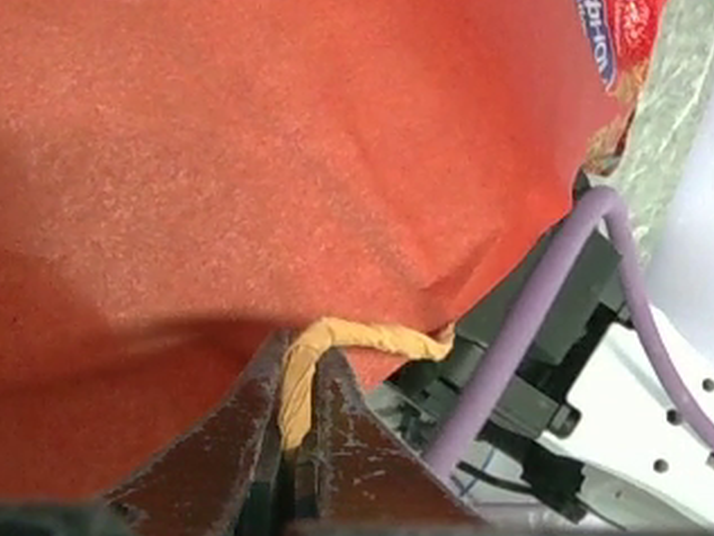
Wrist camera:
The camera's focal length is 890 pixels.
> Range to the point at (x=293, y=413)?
10.5 centimetres
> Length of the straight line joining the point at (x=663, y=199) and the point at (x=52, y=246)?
79.7 centimetres
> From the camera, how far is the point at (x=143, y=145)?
14.5 centimetres
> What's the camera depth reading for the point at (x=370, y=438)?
9.7 centimetres
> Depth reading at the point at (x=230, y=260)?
15.2 centimetres
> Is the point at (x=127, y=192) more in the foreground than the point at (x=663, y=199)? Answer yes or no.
yes
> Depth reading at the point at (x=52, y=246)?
13.7 centimetres
